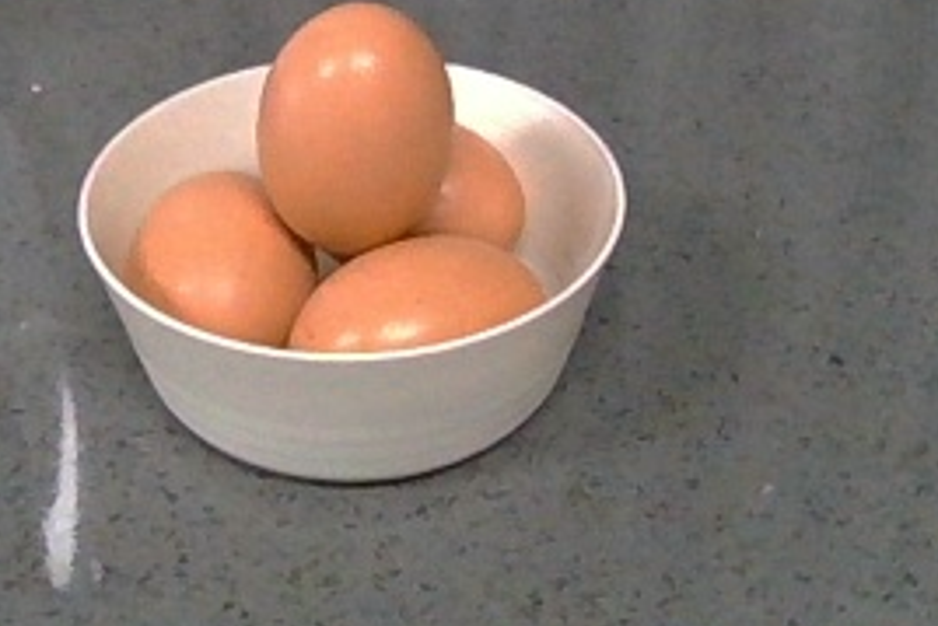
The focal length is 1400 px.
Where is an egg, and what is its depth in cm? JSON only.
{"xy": [355, 113], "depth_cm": 28.6}
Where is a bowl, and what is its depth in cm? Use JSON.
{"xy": [414, 410], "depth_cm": 27.7}
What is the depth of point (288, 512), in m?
0.29
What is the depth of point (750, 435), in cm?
30.8
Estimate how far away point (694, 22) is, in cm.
48.9
